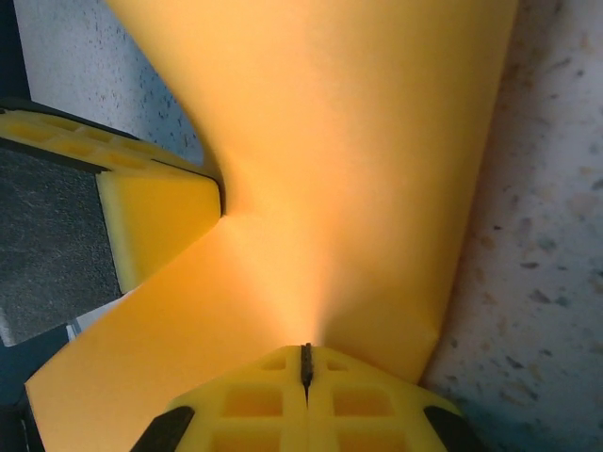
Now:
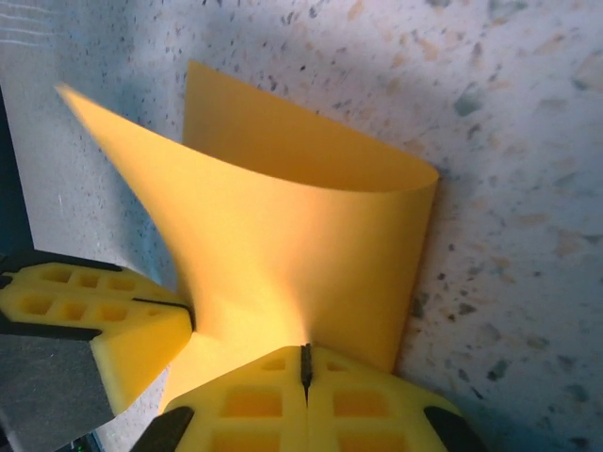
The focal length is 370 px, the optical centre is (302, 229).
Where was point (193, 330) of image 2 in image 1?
[222, 211]
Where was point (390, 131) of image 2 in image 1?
out of view
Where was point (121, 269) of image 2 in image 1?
[137, 139]
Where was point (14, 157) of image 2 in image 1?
[29, 96]
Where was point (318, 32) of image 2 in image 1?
out of view
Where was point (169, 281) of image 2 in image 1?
[194, 161]
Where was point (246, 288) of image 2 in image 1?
[307, 110]
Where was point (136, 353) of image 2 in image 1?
[153, 215]
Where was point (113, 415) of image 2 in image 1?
[120, 293]
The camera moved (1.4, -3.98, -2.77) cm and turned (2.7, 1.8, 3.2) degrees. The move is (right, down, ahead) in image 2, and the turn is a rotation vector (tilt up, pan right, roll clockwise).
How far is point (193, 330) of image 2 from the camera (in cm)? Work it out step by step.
In image 1: (222, 211)
Lens distortion: small
With the camera's turn undone = (222, 211) rotated by (-2.7, -1.8, -3.2) degrees = (209, 233)
Disparity in y = 233 − 330 = -97 px
Pixels from centre = 233 − 229 = 4 px
Depth = (focal length × move down − pixels from centre × move ahead) / disparity = (370 × (-3.98) − 4 × (-2.77)) / (-97) = (-1472.6 − (-11.08)) / (-97) = -1461.52 / (-97) = 15.1 cm
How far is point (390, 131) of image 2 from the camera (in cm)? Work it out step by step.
In image 1: out of view, so can't triangulate
Depth ≈ 6.7 cm
